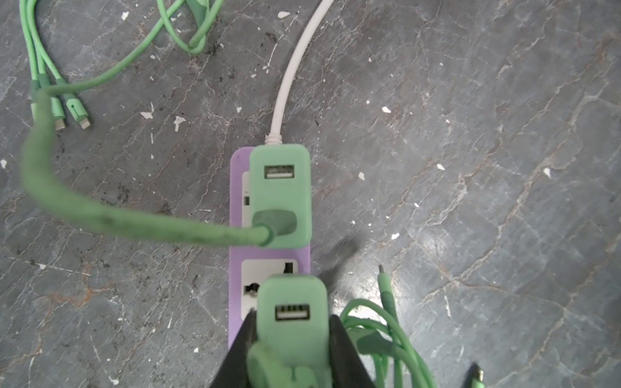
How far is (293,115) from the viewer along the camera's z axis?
0.17m

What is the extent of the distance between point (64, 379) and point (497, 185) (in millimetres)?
339

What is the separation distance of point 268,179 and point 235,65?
121 millimetres

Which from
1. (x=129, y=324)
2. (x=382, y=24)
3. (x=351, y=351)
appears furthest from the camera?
(x=382, y=24)

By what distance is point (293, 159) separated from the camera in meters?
0.10

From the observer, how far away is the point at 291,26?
17.6 centimetres

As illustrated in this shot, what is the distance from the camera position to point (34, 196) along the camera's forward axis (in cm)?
13.6

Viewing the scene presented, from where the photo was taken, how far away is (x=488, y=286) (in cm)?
17.5

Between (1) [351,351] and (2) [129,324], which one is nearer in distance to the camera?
(1) [351,351]

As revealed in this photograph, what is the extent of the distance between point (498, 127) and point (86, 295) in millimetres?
325

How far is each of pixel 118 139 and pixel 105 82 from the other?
4.3 centimetres

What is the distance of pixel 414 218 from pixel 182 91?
195 millimetres

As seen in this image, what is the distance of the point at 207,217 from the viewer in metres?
0.16

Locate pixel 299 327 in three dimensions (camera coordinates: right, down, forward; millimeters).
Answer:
(-4, 43, 79)

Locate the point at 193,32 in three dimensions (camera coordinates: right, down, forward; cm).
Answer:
(-9.1, -11.6, 17.1)

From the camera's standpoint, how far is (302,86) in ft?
0.57

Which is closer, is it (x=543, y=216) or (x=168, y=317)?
(x=168, y=317)

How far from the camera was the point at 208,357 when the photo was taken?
16.0 centimetres

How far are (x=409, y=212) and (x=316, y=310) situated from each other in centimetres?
12.0

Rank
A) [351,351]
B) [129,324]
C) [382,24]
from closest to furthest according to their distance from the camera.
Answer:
[351,351], [129,324], [382,24]

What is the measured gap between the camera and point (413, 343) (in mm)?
170

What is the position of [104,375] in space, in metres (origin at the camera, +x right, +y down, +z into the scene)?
(-0.147, 0.121, 0.154)
